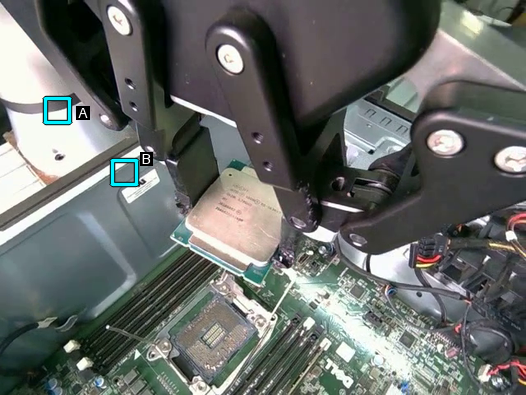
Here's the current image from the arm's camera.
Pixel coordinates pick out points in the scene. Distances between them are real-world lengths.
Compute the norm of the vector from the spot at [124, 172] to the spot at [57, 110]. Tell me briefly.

Around 0.200 m, point to point.

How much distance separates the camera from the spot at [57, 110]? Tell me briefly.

Estimated at 0.353 m.

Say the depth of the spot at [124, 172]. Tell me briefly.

Estimated at 0.224 m.

